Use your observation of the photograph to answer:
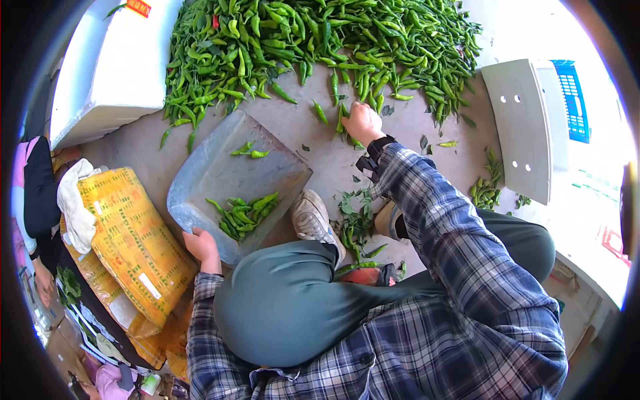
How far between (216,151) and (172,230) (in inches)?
12.61

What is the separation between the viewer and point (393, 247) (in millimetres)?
647

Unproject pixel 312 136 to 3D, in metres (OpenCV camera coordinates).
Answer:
(-0.031, -0.187, 0.510)

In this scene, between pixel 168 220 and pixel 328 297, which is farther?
pixel 168 220

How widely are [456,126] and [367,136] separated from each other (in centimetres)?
41.5

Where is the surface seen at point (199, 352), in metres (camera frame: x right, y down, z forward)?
(-0.195, 0.227, 0.217)

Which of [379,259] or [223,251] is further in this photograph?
[379,259]

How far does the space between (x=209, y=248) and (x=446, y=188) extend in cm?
47.4

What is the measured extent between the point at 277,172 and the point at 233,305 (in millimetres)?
419

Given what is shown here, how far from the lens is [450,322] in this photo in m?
0.16

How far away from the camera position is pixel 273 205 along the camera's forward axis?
0.55m

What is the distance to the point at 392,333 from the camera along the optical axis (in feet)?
0.61

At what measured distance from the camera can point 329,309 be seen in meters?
0.21

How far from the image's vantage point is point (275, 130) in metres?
0.50

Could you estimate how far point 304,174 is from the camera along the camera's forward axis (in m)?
0.54

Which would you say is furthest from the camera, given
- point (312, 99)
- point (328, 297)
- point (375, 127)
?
point (312, 99)

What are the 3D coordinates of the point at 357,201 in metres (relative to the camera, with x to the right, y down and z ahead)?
(0.094, -0.022, 0.578)

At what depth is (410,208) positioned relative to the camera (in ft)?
0.96

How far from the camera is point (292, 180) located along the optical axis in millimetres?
544

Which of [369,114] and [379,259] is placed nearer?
[369,114]

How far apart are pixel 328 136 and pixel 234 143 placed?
25.0 centimetres

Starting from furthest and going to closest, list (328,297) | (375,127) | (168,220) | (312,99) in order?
(168,220)
(312,99)
(375,127)
(328,297)

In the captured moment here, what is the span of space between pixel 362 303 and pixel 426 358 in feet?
0.48
